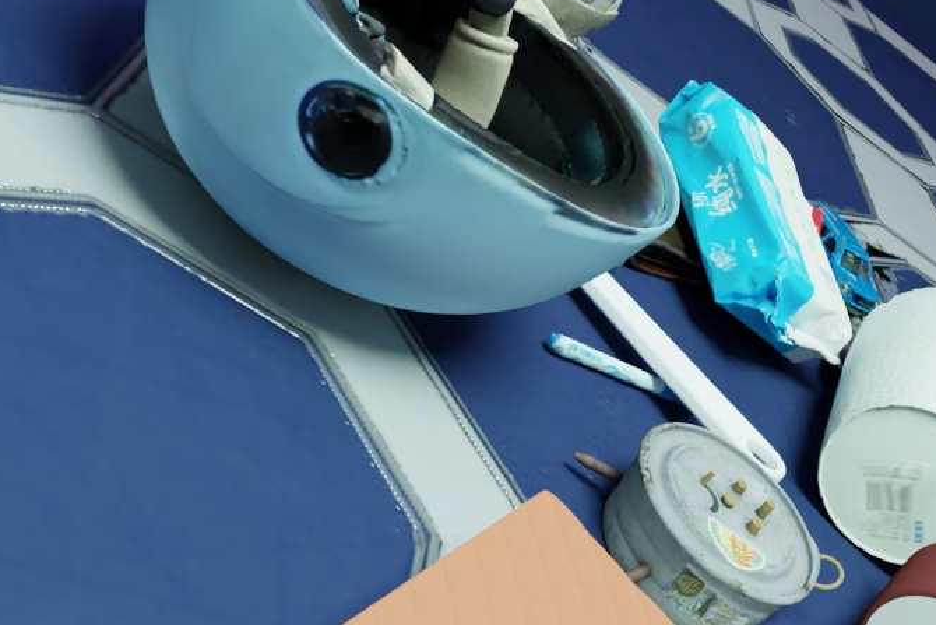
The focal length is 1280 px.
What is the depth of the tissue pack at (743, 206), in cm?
89.5
